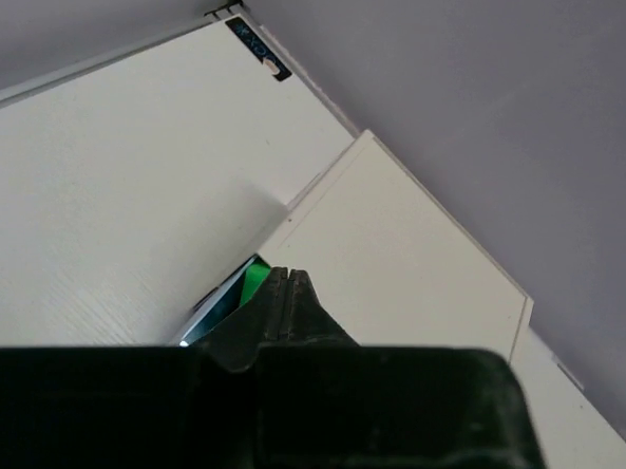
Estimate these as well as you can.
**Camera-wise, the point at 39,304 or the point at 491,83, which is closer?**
The point at 39,304 is closer to the camera.

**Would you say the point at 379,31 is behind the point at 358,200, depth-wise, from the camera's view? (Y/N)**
Y

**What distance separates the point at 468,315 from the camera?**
The camera is 34.4 centimetres from the point at 468,315.

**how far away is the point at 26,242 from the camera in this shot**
Around 34.0 centimetres.

